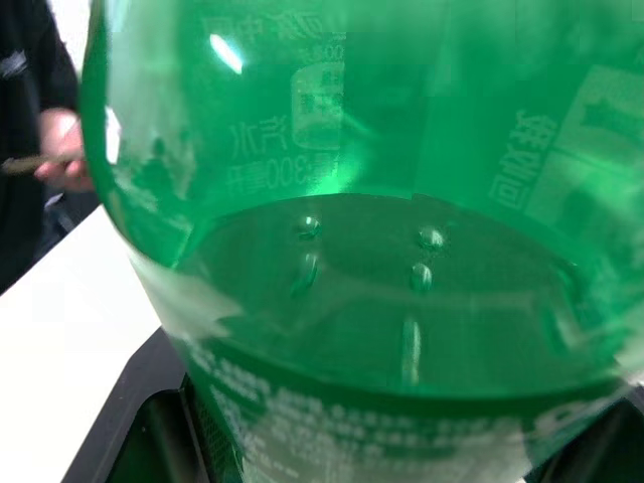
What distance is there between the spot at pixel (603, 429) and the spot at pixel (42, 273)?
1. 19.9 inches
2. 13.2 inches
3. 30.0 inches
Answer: 2.
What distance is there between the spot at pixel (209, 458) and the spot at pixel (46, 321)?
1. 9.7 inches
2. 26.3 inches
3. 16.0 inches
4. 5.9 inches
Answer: 1.
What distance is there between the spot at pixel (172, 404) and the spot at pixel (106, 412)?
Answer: 0.4 inches
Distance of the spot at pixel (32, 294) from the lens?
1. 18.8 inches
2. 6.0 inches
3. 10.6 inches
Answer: 3.
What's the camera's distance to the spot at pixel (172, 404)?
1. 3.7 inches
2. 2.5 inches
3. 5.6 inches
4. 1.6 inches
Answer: 2.
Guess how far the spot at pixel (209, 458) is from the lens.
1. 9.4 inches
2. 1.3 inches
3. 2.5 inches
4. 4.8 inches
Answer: 3.
